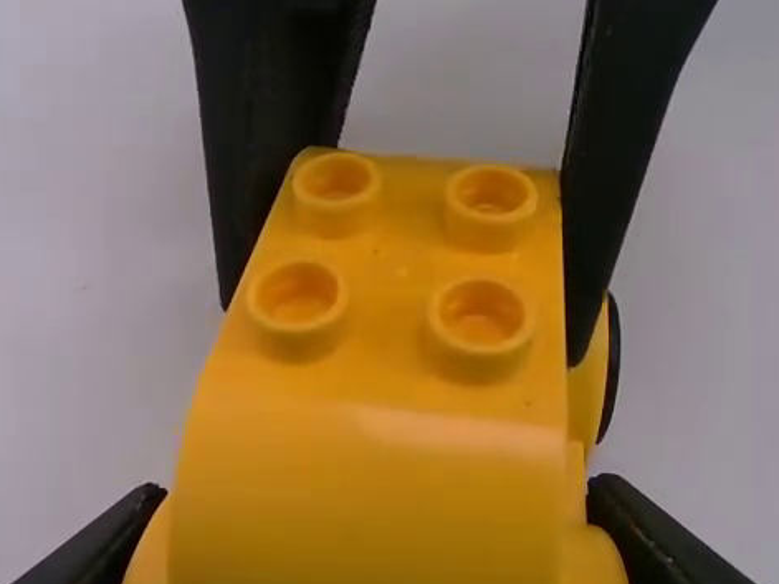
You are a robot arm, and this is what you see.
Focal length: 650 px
Q1. How long is a straight line from the fingertips to the yellow block assembly at <364, 533> in millimetres? A rough figure will do. Number only.
A1. 43

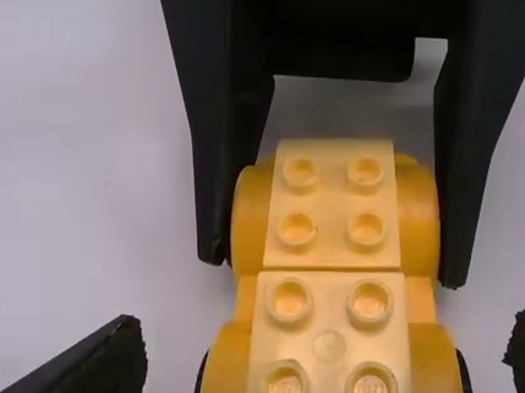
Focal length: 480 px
Q2. How long is a straight line from the fingertips to the yellow block car at <327, 344> in millimetres? A rough figure will do. Number only.
A2. 2

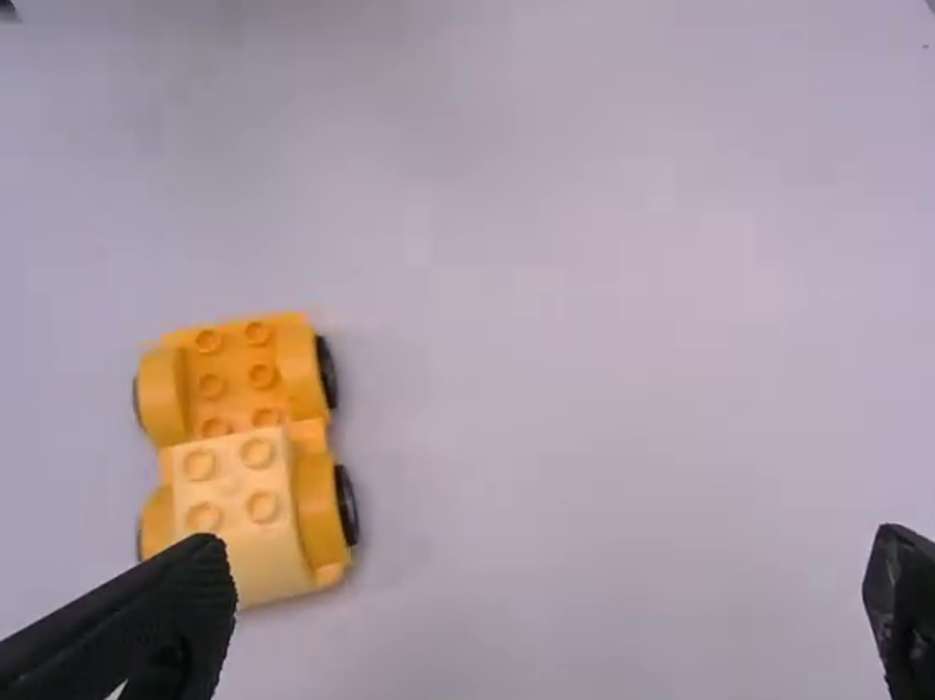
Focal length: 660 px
Q3. How long is a straight line from the fingertips to the pale block in millimetres? A rough figure will do. Number only.
A3. 127

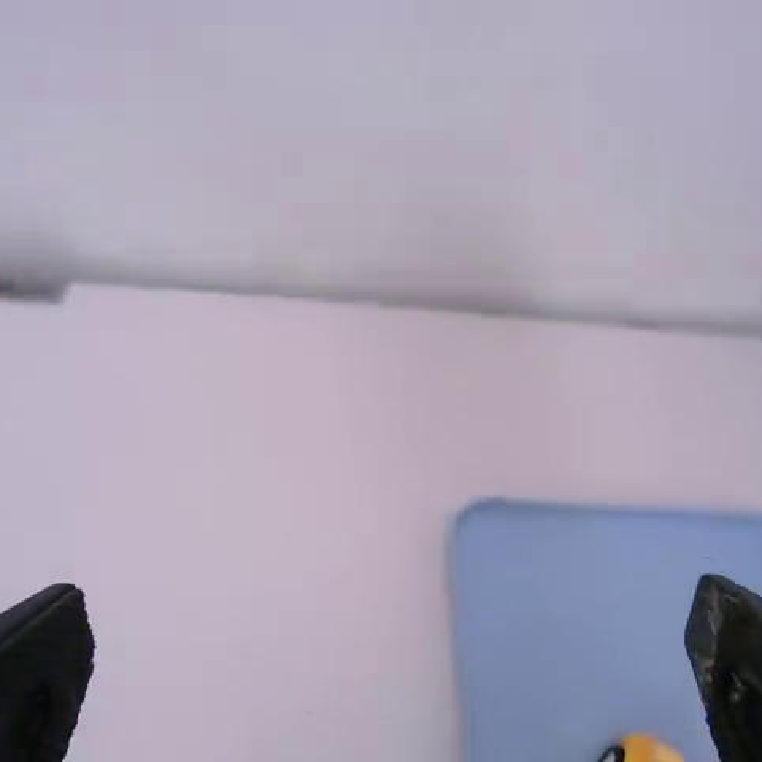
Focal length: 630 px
Q4. How long is a straight line from the fingertips to the blue rectangular tray at <611, 594> in millimetres? A rough figure will do. Number only.
A4. 372

